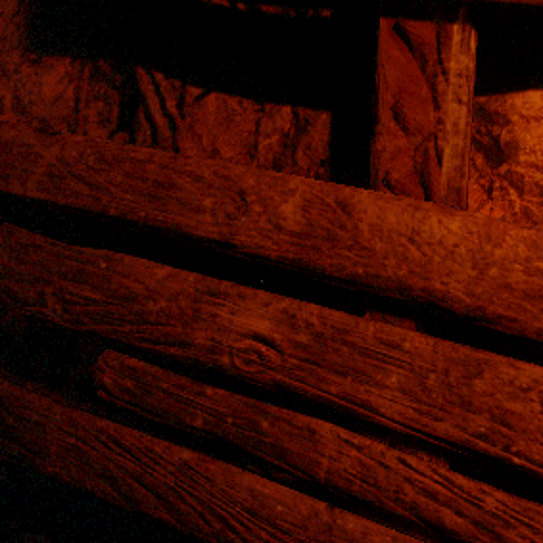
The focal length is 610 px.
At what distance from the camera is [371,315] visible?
5.09ft

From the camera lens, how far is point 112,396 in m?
1.84

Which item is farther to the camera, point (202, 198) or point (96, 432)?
point (96, 432)

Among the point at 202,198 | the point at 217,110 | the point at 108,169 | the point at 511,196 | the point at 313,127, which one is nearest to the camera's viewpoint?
the point at 511,196

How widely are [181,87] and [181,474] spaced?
1.34 m

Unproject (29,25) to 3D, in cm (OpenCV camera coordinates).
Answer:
(-91, -94, 254)

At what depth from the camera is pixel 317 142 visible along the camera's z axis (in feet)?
6.72

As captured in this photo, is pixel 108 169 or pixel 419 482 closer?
pixel 419 482

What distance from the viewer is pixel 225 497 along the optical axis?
165 cm

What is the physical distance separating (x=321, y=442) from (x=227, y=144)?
1121mm

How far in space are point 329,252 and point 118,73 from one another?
1.24m

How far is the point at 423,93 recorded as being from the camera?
150 cm

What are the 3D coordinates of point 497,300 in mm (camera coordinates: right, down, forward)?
(507, 65, 1318)

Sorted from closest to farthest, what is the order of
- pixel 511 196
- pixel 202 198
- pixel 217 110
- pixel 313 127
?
1. pixel 511 196
2. pixel 202 198
3. pixel 313 127
4. pixel 217 110

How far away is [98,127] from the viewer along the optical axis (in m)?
2.32

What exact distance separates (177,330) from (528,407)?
37.1 inches

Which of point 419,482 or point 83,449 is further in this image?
point 83,449

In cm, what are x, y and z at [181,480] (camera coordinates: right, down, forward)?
(-24, 58, 172)

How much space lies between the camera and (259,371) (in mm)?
1610

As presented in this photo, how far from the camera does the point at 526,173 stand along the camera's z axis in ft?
5.01

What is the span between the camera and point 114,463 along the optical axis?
182 cm

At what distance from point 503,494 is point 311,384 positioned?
1.72 feet

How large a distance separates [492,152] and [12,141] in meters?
1.43
